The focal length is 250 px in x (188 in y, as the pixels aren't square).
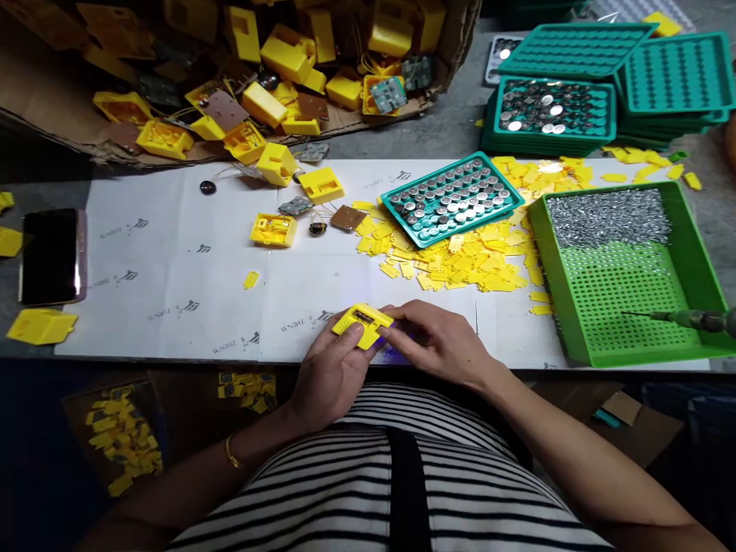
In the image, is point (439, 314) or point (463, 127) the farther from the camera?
point (463, 127)

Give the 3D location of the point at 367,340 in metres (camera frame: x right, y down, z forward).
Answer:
(-0.001, 0.080, 0.233)

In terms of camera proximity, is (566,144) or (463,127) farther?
(463,127)

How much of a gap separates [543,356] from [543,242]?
0.557ft

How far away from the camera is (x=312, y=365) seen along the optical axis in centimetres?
21.2

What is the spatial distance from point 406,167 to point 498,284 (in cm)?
22.4

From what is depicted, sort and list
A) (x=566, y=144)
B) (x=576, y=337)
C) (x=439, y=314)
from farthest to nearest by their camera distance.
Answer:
1. (x=566, y=144)
2. (x=576, y=337)
3. (x=439, y=314)

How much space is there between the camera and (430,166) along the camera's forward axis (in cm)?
31.3

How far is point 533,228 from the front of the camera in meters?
0.29

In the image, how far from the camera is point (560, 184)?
29.6cm

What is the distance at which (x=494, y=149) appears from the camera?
0.30 meters

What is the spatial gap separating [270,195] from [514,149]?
1.014 feet

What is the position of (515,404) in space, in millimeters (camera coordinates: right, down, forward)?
(128, 147, 212)

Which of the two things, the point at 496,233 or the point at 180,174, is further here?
the point at 180,174

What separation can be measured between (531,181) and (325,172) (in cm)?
24.9

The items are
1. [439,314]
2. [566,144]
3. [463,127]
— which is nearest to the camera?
[439,314]

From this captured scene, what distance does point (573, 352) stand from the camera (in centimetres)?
26.3

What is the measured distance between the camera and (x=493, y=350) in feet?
0.92

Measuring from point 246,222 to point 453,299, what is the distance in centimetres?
29.0

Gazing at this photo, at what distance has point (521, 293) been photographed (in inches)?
11.30

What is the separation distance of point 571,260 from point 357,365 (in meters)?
0.28

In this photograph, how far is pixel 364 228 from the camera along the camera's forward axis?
1.003ft

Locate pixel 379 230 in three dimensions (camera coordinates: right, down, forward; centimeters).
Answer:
(1.4, -7.3, 30.2)
